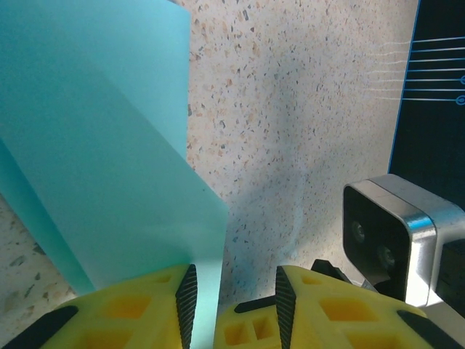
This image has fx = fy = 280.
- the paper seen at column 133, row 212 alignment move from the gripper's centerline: Left: 3.5 cm; up: 1.9 cm.
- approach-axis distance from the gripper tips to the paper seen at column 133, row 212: 1.0 cm.
